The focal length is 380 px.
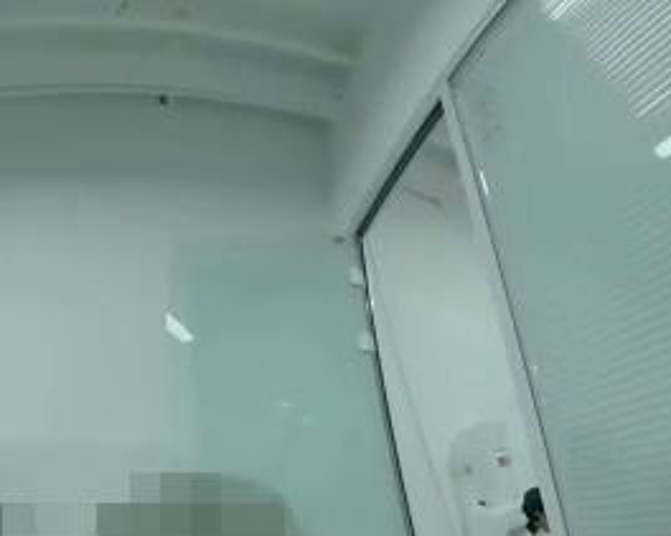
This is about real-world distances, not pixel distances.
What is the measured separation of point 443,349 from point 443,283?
0.333 meters

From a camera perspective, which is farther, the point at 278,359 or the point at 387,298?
the point at 387,298

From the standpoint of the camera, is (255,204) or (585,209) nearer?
(585,209)

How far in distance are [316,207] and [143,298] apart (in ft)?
3.174

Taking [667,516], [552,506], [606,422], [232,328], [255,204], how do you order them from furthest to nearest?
[255,204], [232,328], [552,506], [606,422], [667,516]

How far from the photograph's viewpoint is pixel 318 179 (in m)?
2.375

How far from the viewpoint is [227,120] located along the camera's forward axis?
99.25 inches

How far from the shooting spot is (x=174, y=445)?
148.5cm

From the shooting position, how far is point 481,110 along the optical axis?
1.123 metres

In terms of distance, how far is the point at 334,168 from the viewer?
2.408 meters

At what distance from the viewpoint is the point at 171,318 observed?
1.780m

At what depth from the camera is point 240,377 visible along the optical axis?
1.665 m

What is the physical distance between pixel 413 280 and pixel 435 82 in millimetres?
949

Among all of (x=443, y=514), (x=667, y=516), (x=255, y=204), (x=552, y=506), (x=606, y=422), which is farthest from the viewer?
(x=255, y=204)

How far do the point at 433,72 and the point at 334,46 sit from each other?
4.458 ft

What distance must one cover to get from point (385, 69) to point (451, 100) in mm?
724

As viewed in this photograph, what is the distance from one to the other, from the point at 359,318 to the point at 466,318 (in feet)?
1.677

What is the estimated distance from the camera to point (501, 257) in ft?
3.080

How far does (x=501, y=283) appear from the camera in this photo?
3.017 feet

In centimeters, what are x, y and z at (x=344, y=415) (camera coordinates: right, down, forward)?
(1.2, 61.9, 161.1)

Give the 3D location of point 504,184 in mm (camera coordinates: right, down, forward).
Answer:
(421, -239, 971)

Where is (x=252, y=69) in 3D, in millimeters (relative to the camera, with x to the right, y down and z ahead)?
(-555, -1219, 2538)

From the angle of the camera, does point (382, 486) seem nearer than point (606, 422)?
No
